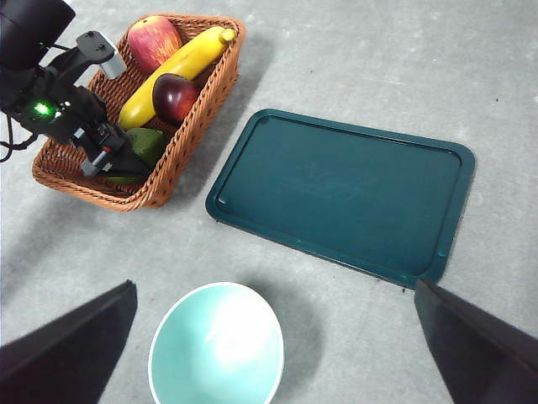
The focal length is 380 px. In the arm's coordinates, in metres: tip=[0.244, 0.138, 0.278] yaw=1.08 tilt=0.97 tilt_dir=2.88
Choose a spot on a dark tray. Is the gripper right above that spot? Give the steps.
Dark tray: at (345, 194)
Going straight down, the gripper lands at: (366, 387)
Gap right in the image ≈ 0.002 m
Gap up in the image ≈ 0.187 m
Image right, in the arm's axes = (cos(yaw), sin(yaw)) = (cos(1.08), sin(1.08)) = (0.471, 0.882)
Image up, in the arm's axes = (-sin(yaw), cos(yaw)) = (-0.882, 0.471)
Move = gap right × image right + gap up × image up = 0.002 × (0.471, 0.882) + 0.187 × (-0.882, 0.471) = (-0.164, 0.090) m
Target = tip + move = (0.244, 0.138) + (-0.164, 0.090) = (0.080, 0.228) m
Distance to move = √((-0.164)² + 0.090²) = 0.187 m
Lined up (within 0.02 m)? 0.187 ≥ 0.02, so no
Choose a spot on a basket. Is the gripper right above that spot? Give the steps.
Basket: at (181, 143)
Going straight down, the gripper lands at: (366, 387)
Gap right in the image ≈ -0.167 m
Gap up in the image ≈ 0.243 m
Image right, in the arm's axes = (cos(yaw), sin(yaw)) = (cos(1.08), sin(1.08)) = (0.471, 0.882)
Image up, in the arm's axes = (-sin(yaw), cos(yaw)) = (-0.882, 0.471)
Move = gap right × image right + gap up × image up = -0.167 × (0.471, 0.882) + 0.243 × (-0.882, 0.471) = (-0.293, -0.033) m
Target = tip + move = (0.244, 0.138) + (-0.293, -0.033) = (-0.049, 0.105) m
Distance to move = √((-0.293)² + (-0.033)²) = 0.295 m
Lined up (within 0.02 m)? 0.295 ≥ 0.02, so no
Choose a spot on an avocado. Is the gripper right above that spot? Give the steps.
Avocado: at (147, 146)
Going straight down, the gripper lands at: (366, 387)
Gap right in the image ≈ -0.215 m
Gap up in the image ≈ 0.254 m
Image right, in the arm's axes = (cos(yaw), sin(yaw)) = (cos(1.08), sin(1.08)) = (0.471, 0.882)
Image up, in the arm's axes = (-sin(yaw), cos(yaw)) = (-0.882, 0.471)
Move = gap right × image right + gap up × image up = -0.215 × (0.471, 0.882) + 0.254 × (-0.882, 0.471) = (-0.325, -0.070) m
Target = tip + move = (0.244, 0.138) + (-0.325, -0.070) = (-0.081, 0.068) m
Distance to move = √((-0.325)² + (-0.070)²) = 0.332 m
Lined up (within 0.02 m)? 0.332 ≥ 0.02, so no
